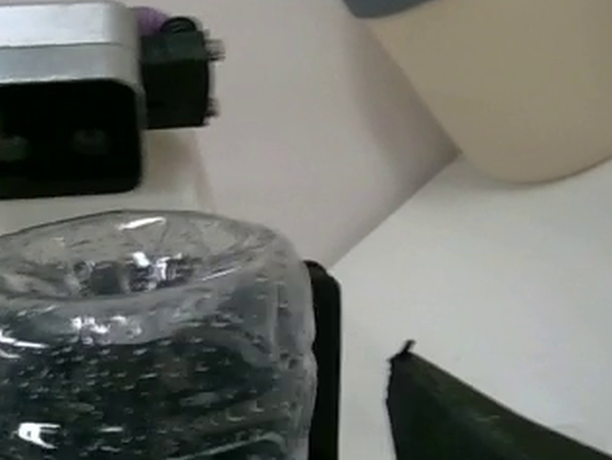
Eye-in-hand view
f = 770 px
Estimate how far from the lens the surface at (114, 188) is. In centimetres, please. Number only.
19.2
the depth at the surface at (412, 457) in centimetres? Number only.
13.6
farther from camera: the surface at (172, 167) or the surface at (611, 134)?
surface at (611, 134)
What is the true 3D distance from the surface at (412, 457) to the surface at (172, 167) in centimetres? Number only.
9.8
